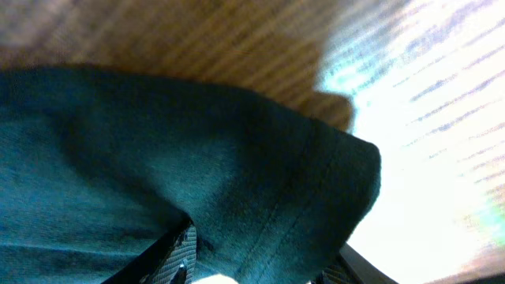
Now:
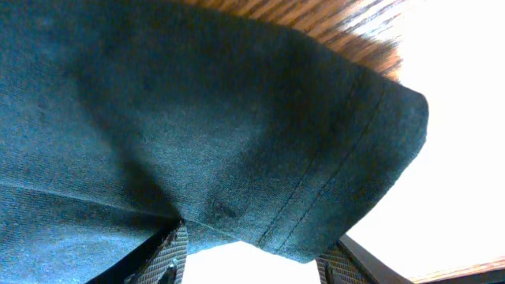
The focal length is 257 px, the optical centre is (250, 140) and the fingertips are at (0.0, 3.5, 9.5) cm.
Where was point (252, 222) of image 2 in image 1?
[227, 257]
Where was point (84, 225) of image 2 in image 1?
[63, 274]
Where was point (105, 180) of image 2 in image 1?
[85, 227]
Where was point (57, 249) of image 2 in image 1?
out of view
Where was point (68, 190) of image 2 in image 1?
[47, 242]
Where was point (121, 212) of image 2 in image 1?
[101, 257]
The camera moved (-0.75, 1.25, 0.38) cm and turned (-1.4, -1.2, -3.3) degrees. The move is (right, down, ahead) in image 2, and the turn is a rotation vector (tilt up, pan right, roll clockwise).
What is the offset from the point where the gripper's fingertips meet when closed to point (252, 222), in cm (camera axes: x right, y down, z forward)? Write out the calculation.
In image 1: (227, 257)
Lens distortion: small
With the camera's turn undone = (227, 257) rotated by (1.4, 1.2, 3.3) degrees = (226, 248)
Parallax in x = 226 - 252 = -26 px
Pixels from centre = 226 - 250 = -24 px
Depth = (focal length * move right - pixels from centre * move ahead) / parallax = (257 * (-0.75) - (-24) * 0.38) / (-26) = (-192.75 - (-9.12)) / (-26) = -183.63 / (-26) = 7.1 cm
Right of the camera = (x - centre x) * depth / focal length = (252 - 250) * 7.1 / 257 = 0.1 cm
Down from the camera = (y - centre y) * depth / focal length = (222 - 140) * 7.1 / 257 = 2.3 cm
Offset = (right, down, depth) - fingertips = (0.1, 2.3, 7.1) - (0.0, 3.5, 9.5) = (0.1, -1.2, -2.4) cm
Would closing now pinch that exact spot? no
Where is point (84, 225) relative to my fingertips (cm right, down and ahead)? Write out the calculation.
In image 1: (63, 274)
Lens distortion: small
With the camera's turn undone = (63, 274) rotated by (1.4, 1.2, 3.3) degrees = (66, 254)
Parallax in y = 254 - 225 = 29 px
Pixels from centre = 254 - 140 = 114 px
Depth = (focal length * move down - pixels from centre * move ahead) / parallax = (257 * 1.25 - 114 * 0.38) / 29 = (321.25 - 43.32) / 29 = 277.93 / 29 = 9.6 cm
Right of the camera = (x - centre x) * depth / focal length = (84 - 250) * 9.6 / 257 = -6.2 cm
Down from the camera = (y - centre y) * depth / focal length = (225 - 140) * 9.6 / 257 = 3.2 cm
Offset = (right, down, depth) - fingertips = (-6.2, 3.2, 9.6) - (0.0, 3.5, 9.5) = (-6.2, -0.3, 0.1) cm
Would closing now pinch that exact spot? no
